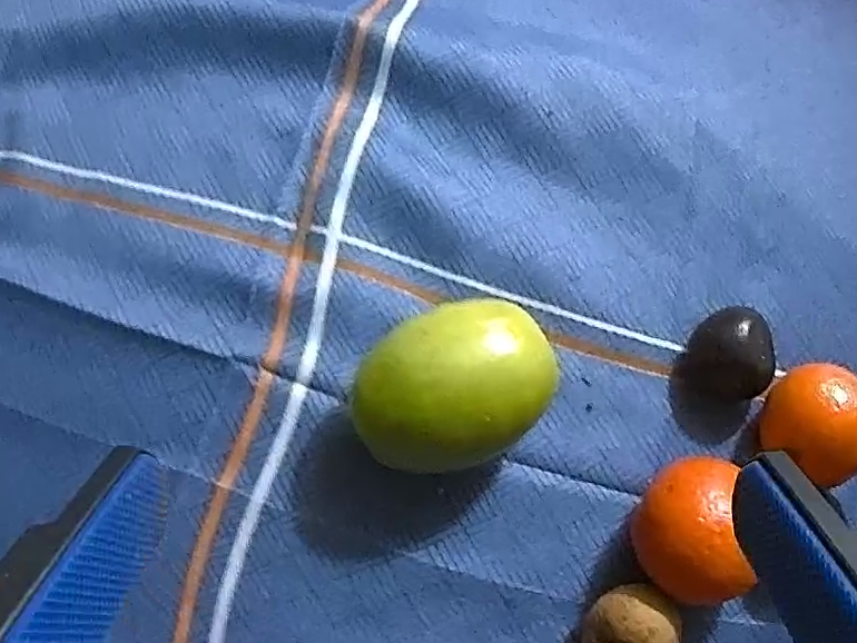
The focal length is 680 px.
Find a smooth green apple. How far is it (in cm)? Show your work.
Position in the image: (460, 379)
Endpoints: (359, 434), (547, 340)
Size in pixels = √((547 − 359)² + (434 − 340)²) = 210 px
Actual size ≈ 5.0 cm
Depth = focal length × actual size ÷ size in pixels = 680 × 5.0 ÷ 210 = 16.2 cm
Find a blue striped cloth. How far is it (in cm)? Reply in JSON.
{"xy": [63, 154], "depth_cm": 19.5}
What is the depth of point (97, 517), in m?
0.085
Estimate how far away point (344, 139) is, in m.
0.201
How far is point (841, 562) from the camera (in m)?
0.075
